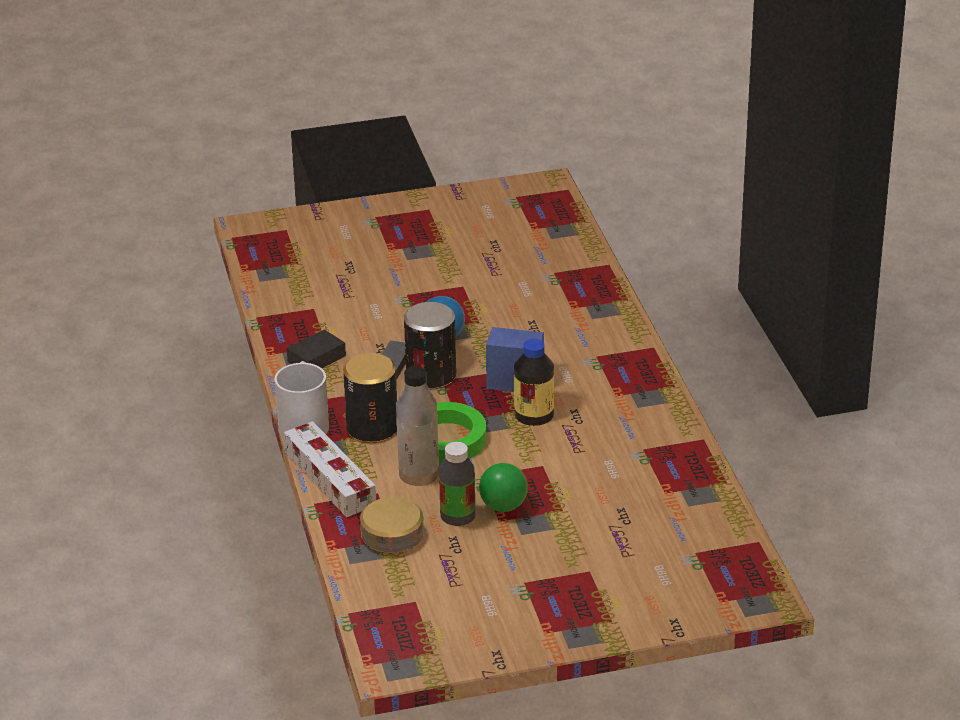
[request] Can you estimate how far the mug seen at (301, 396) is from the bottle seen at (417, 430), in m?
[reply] 0.19 meters
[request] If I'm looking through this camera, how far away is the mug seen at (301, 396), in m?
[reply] 3.41 meters
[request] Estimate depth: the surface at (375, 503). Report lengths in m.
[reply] 3.28 meters
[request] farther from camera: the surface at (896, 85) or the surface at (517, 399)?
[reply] the surface at (896, 85)
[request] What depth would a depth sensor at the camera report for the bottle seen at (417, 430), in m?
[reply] 3.31 meters
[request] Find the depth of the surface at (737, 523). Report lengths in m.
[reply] 3.29 meters
